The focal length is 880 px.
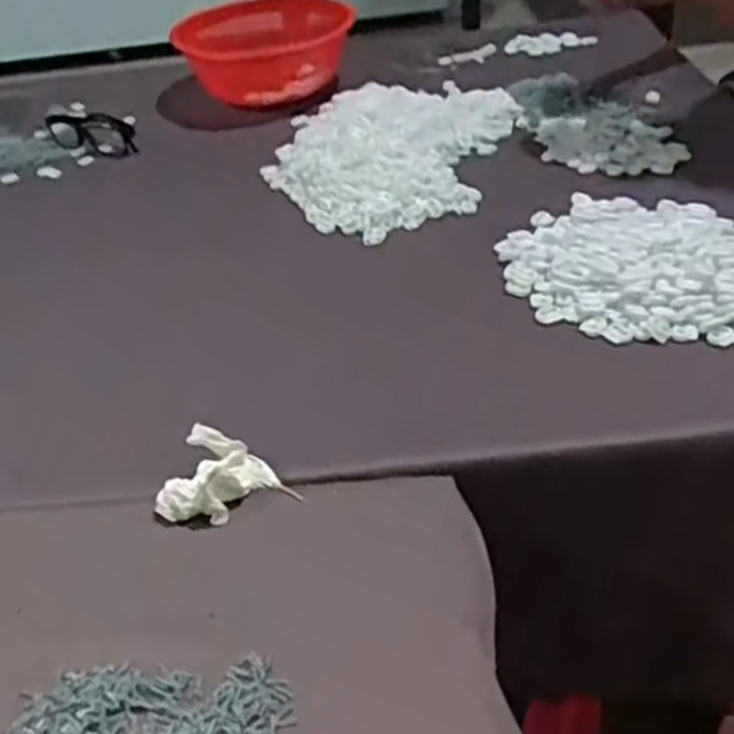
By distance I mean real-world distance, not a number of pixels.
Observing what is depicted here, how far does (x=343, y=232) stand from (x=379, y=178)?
0.07 m

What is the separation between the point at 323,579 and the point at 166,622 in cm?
9.5

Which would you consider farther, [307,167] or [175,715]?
[307,167]

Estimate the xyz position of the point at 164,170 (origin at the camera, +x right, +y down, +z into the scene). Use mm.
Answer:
(-237, -231, 1038)

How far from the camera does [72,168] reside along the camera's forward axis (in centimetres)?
106.7

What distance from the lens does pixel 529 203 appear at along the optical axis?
863 millimetres

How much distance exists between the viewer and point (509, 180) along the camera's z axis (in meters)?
0.91

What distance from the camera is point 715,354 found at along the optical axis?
2.202 feet

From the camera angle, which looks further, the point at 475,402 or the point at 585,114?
the point at 585,114

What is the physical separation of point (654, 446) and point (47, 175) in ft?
2.60

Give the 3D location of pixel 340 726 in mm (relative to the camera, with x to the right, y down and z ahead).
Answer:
(-13, 187, 448)

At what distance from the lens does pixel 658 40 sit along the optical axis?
124.2 cm

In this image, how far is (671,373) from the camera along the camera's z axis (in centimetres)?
65.0

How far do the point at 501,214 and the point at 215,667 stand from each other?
1.765ft

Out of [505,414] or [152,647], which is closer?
[152,647]

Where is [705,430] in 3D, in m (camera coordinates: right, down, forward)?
(0.234, 0.044, 0.605)

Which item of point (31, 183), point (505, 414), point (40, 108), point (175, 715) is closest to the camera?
point (175, 715)

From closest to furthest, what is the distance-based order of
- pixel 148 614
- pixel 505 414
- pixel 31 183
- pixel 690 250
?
pixel 148 614, pixel 505 414, pixel 690 250, pixel 31 183

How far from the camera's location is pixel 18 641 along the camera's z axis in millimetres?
495

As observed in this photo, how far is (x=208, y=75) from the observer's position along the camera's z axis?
3.764ft

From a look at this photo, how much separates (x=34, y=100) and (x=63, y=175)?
23.8 cm

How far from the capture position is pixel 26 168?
106.7 cm

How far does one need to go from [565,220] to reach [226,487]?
435 mm
